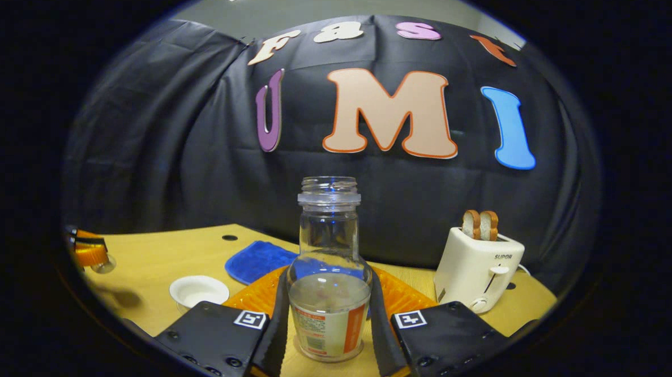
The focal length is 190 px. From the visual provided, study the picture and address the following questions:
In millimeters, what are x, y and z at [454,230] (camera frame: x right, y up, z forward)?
(266, -105, 330)

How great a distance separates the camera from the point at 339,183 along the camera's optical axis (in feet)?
0.34

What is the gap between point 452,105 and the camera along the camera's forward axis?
1.182 feet

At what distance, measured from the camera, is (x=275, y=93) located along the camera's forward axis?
0.45 m

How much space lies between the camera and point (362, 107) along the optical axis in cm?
44.2

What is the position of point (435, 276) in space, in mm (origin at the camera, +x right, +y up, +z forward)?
(249, -246, 348)

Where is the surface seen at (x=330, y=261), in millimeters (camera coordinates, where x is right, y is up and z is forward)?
(-3, -50, 101)

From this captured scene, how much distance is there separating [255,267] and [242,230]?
0.37 meters

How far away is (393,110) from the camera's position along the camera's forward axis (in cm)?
41.4

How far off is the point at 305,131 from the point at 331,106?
118mm

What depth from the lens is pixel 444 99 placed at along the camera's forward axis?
1.200ft

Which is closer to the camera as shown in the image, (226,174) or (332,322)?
(332,322)

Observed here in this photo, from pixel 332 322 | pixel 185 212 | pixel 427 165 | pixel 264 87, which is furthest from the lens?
pixel 185 212

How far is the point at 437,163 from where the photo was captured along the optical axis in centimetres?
38.7

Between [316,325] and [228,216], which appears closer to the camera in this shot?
[316,325]

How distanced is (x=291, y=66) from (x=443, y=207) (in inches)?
30.45

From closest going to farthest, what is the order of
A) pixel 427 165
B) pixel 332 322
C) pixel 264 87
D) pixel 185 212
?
pixel 332 322
pixel 427 165
pixel 264 87
pixel 185 212

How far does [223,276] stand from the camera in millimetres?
291

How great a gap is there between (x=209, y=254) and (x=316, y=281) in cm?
44.7

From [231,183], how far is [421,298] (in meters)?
0.80

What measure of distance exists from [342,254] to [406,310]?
0.06 metres

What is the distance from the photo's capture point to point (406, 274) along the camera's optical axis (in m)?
0.41

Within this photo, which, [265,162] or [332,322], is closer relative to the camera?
[332,322]
